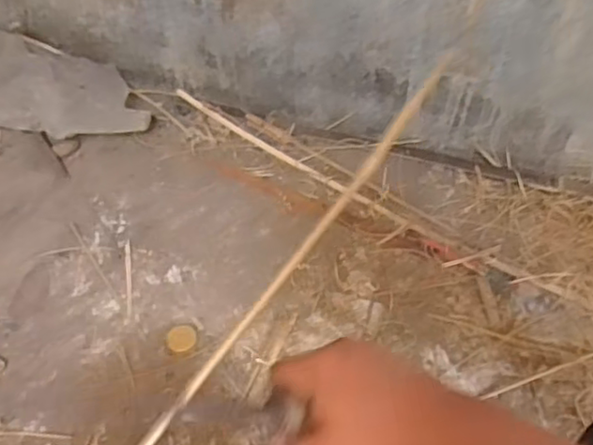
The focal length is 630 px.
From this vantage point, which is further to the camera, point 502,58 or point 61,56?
point 61,56

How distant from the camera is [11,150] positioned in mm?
1039

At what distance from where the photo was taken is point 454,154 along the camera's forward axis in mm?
1019

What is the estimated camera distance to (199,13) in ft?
3.161

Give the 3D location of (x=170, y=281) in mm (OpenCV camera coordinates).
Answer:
(-177, 83, 905)

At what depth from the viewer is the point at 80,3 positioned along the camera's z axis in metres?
1.024

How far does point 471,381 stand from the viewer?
81.4cm

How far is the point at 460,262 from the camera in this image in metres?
0.905

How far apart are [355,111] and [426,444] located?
73.5cm

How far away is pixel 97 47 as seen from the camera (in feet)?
3.585

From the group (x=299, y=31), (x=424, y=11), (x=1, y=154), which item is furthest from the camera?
(x=1, y=154)

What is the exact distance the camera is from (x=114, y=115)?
39.46 inches

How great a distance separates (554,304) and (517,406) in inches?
6.22

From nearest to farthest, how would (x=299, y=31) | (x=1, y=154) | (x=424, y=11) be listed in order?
1. (x=424, y=11)
2. (x=299, y=31)
3. (x=1, y=154)

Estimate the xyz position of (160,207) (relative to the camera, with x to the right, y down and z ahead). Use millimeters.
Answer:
(-206, -22, 979)

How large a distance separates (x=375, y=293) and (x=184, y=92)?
0.463 m

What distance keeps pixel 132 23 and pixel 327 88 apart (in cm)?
32.4

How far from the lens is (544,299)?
877 millimetres

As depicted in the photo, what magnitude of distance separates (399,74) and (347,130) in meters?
0.137

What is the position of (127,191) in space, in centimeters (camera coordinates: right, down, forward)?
(-26.3, -4.9, 100.3)

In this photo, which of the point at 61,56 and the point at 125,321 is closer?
the point at 125,321

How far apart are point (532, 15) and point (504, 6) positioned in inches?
1.52
